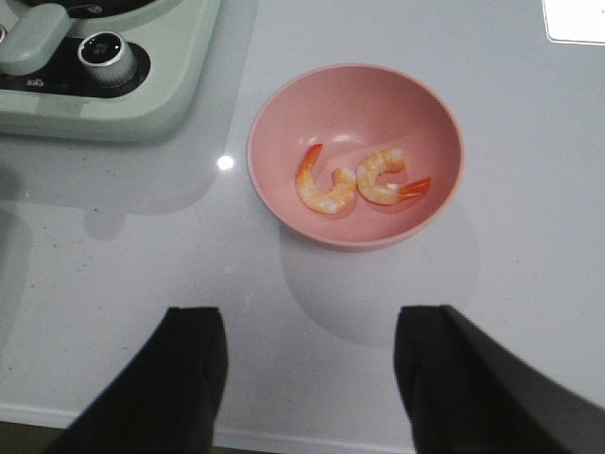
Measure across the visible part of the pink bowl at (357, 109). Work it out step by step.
Real size ≈ 13.2 cm
Edge pixels: (262, 109), (447, 201)
Size in pixels = √((447 - 262)² + (201 - 109)²) = 207 px
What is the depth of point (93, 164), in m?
0.365
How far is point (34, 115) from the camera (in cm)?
31.7
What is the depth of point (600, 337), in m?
0.296
